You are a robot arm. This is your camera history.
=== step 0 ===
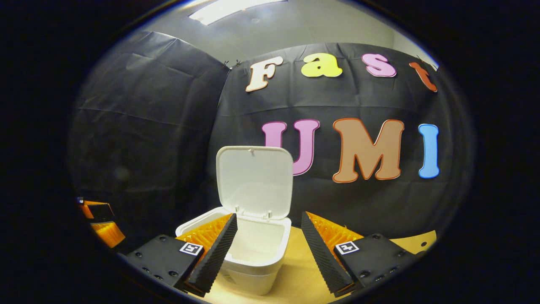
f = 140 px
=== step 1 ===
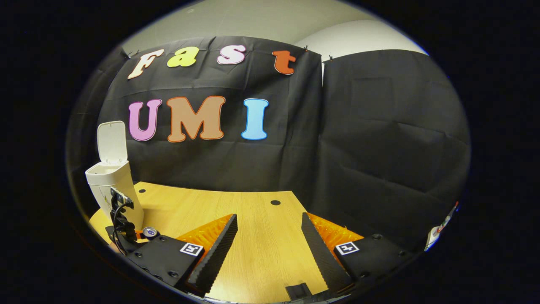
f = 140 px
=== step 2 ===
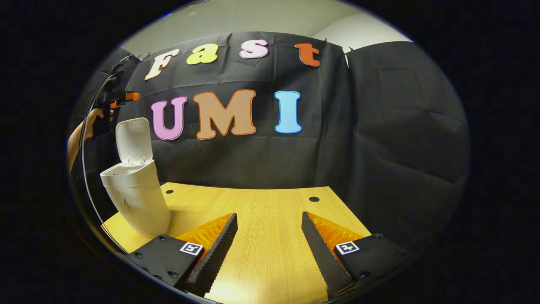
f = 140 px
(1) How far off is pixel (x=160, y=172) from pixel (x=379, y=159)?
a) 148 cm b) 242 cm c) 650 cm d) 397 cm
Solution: a
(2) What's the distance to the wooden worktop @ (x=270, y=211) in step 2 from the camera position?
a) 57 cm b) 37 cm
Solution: a
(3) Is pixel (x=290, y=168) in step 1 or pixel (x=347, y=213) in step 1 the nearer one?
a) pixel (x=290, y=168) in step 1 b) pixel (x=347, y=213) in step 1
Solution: b
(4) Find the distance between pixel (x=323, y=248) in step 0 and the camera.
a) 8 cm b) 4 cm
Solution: a
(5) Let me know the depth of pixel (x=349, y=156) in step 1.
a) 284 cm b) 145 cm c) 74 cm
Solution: c
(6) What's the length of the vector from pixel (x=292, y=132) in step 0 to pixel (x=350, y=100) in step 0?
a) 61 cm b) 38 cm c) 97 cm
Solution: b
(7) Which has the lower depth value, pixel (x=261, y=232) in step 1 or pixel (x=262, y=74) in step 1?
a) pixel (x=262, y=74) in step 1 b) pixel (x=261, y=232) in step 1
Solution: b
